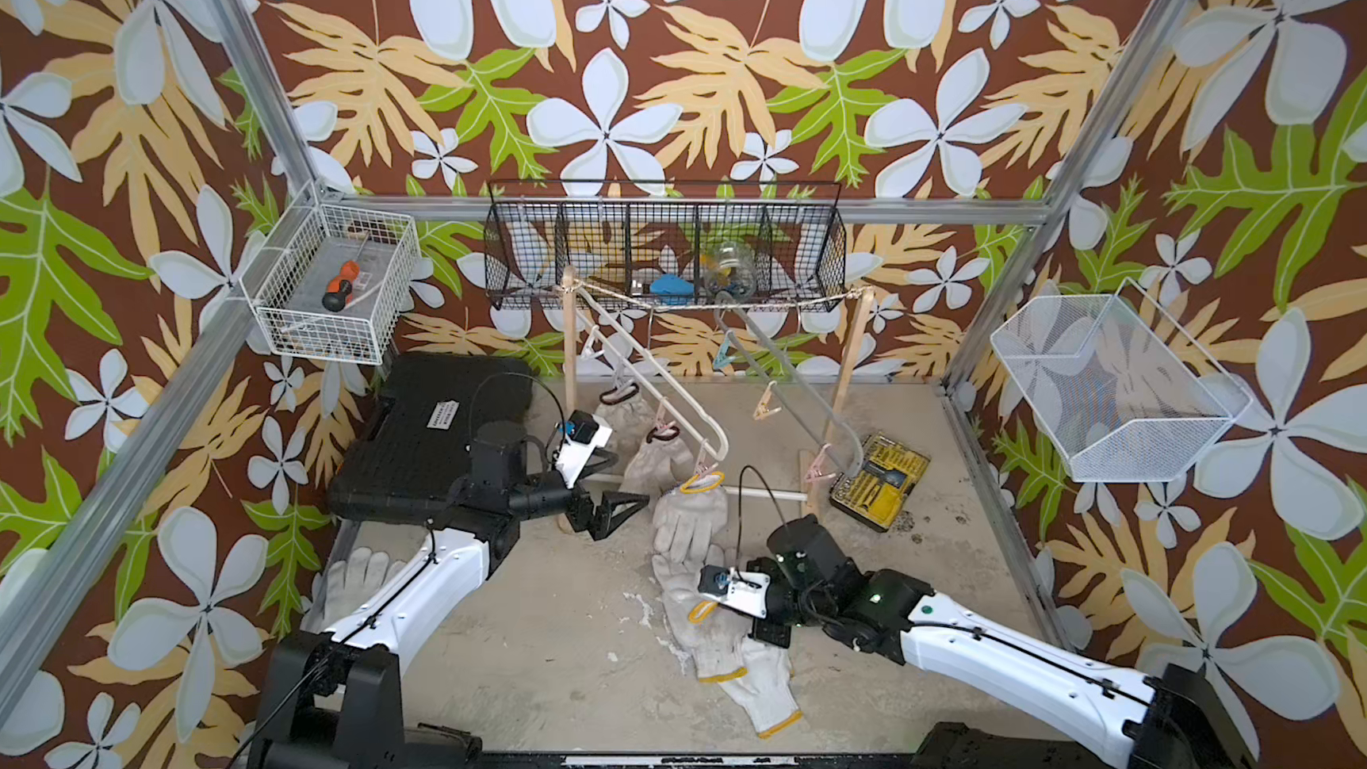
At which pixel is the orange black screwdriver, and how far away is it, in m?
(340, 290), 0.812 m
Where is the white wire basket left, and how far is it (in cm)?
(334, 280), 81.7 cm
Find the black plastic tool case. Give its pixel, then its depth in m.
(423, 430), 1.055 m
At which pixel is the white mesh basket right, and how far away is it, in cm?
(1091, 369), 88.7 cm
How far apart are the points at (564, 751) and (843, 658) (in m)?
0.428
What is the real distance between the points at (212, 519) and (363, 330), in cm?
30.2
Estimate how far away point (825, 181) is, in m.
0.931
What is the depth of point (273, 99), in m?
0.814
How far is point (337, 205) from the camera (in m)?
0.922
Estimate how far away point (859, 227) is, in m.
1.001
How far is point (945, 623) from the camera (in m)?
0.539
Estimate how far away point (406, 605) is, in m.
0.500
